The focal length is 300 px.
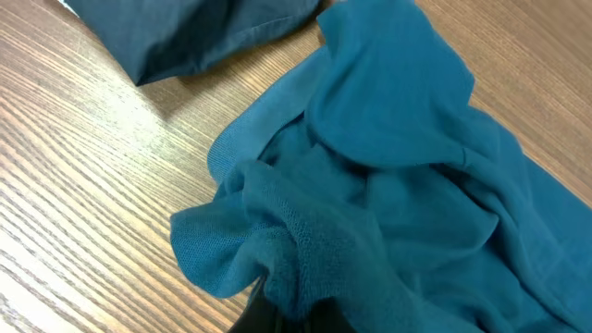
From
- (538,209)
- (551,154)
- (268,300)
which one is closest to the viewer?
(268,300)

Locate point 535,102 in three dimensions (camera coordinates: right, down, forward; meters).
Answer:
(0.274, -0.074, 0.341)

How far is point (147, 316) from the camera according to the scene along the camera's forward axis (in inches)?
8.81

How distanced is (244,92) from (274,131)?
0.05 m

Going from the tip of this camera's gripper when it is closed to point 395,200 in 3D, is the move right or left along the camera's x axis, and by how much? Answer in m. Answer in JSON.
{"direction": "right", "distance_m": 0.083}

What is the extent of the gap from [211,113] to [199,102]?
1.4 cm

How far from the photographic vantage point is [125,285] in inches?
8.79

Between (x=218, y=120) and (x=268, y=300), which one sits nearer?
(x=268, y=300)

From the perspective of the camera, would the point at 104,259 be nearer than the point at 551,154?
Yes

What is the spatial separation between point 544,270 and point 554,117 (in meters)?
0.18

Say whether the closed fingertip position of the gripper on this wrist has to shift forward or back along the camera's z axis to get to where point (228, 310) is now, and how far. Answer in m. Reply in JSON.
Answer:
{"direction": "forward", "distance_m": 0.142}

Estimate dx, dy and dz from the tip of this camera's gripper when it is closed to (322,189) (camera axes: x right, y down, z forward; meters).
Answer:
(0.022, -0.016, 0.149)

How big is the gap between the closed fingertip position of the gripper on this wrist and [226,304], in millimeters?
170

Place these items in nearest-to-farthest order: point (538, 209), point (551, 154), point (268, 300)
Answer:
point (268, 300), point (538, 209), point (551, 154)

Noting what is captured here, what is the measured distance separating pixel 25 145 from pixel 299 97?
0.21m

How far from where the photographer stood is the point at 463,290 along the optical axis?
0.26 meters

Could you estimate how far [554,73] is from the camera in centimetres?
35.3

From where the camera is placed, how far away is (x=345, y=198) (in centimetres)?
24.7

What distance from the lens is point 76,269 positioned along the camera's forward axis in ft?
0.71

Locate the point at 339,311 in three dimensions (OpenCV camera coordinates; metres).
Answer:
(0.009, 0.030, 0.062)

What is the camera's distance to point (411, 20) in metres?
0.26

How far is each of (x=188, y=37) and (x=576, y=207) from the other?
40.4 centimetres

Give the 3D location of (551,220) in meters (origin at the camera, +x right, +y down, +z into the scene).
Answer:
(0.257, 0.054, 0.299)

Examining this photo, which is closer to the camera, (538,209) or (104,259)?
(104,259)

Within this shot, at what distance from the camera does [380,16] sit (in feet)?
0.83

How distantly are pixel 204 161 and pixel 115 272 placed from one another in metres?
0.11

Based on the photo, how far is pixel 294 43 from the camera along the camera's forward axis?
0.28 metres
